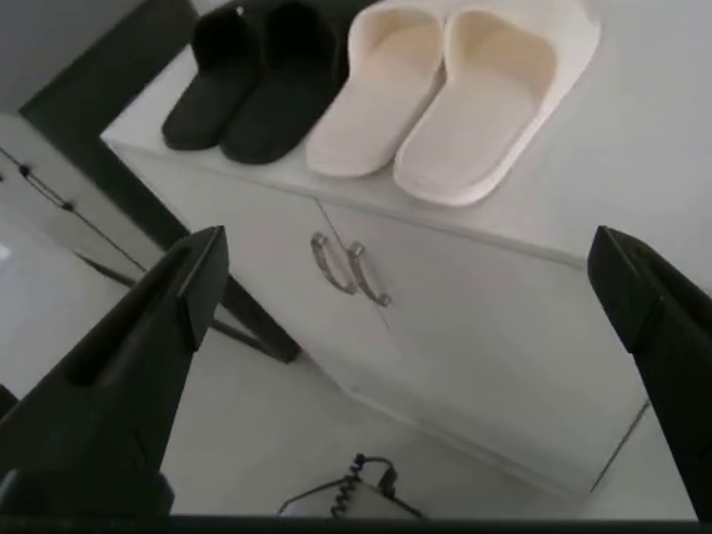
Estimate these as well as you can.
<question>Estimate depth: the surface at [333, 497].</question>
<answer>0.924 metres from the camera.</answer>
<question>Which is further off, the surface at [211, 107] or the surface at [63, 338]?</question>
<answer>That would be the surface at [63, 338].</answer>
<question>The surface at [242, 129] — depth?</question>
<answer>Depth: 0.448 metres.</answer>
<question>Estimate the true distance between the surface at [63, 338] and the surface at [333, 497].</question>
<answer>The distance is about 0.880 metres.</answer>
